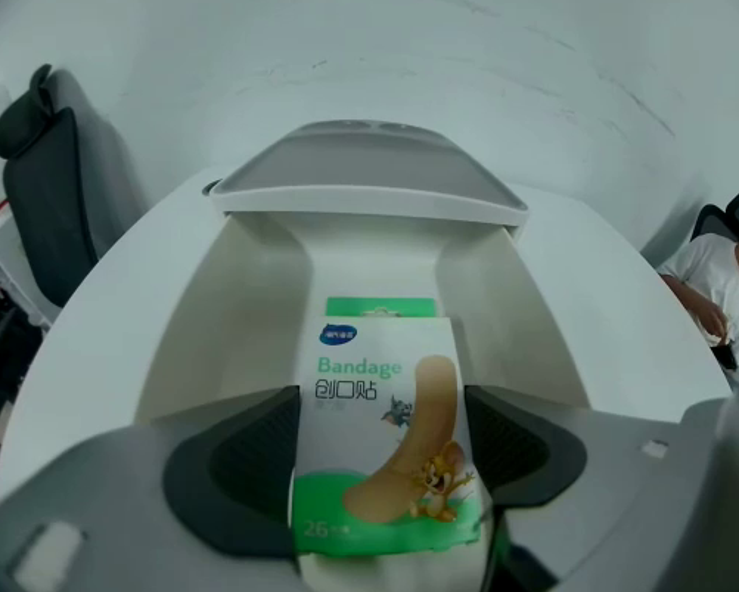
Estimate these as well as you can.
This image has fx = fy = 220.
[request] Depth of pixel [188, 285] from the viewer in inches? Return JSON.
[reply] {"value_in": 3.2}
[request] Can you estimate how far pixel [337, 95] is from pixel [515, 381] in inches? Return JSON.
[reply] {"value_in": 17.6}
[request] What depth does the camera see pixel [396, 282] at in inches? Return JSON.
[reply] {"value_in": 5.9}
